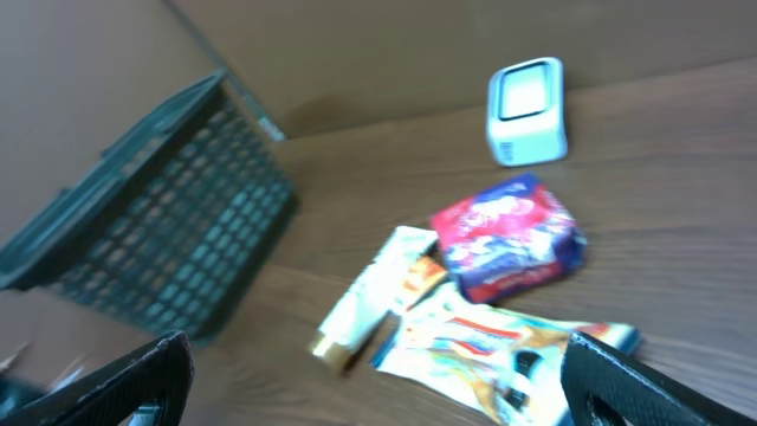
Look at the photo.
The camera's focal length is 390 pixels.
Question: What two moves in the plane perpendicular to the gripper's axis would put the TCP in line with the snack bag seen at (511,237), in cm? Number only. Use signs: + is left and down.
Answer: -13.2, +10.7

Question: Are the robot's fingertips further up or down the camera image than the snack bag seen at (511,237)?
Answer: down

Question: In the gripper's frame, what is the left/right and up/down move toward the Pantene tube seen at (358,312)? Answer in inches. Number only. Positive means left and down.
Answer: +0.8, +8.8

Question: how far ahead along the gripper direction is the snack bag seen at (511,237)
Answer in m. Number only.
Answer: 0.259

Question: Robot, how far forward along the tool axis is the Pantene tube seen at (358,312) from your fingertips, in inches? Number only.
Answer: 11.3

